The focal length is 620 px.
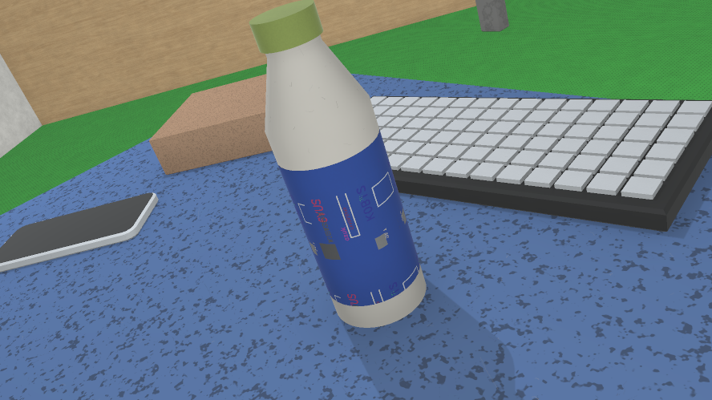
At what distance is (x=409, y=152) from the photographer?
17.68 inches

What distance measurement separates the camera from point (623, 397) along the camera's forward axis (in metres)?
0.243

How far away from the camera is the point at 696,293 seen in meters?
0.278

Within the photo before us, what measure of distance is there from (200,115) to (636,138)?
401 millimetres

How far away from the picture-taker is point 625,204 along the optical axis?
0.326 metres

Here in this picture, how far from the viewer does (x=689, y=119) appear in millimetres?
375

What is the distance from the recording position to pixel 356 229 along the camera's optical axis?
293mm

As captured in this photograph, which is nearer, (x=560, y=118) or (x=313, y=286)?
(x=313, y=286)

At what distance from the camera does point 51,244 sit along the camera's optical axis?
520 mm

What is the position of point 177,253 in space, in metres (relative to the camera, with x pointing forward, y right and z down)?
(0.457, -0.132, 0.040)

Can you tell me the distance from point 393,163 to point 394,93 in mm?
192

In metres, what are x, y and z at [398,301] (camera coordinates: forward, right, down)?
(0.317, 0.022, 0.052)

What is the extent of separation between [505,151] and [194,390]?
24.1 cm

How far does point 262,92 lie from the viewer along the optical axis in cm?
61.1

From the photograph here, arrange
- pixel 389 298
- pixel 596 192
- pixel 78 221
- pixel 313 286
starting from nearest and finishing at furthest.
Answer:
pixel 389 298, pixel 596 192, pixel 313 286, pixel 78 221

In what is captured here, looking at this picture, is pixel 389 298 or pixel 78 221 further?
pixel 78 221

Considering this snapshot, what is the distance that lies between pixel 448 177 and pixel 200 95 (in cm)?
36.3

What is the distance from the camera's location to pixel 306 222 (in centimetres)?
30.1

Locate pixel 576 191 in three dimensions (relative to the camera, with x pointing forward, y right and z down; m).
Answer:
(0.349, 0.125, -0.005)

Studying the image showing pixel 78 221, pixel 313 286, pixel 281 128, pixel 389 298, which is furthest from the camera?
pixel 78 221

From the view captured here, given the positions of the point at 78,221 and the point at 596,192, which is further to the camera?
the point at 78,221

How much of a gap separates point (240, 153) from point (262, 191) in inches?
3.57

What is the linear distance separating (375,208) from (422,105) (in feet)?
0.810
